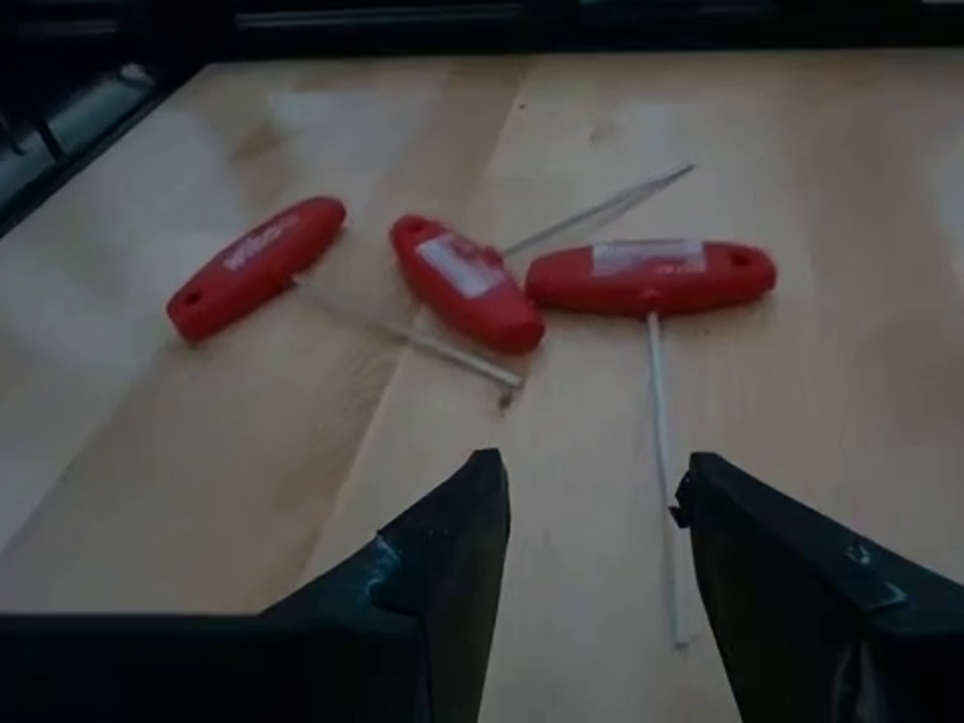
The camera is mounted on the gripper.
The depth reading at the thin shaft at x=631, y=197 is 256 mm.
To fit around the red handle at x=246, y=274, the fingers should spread 24 mm.
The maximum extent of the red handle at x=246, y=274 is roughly 75 mm.
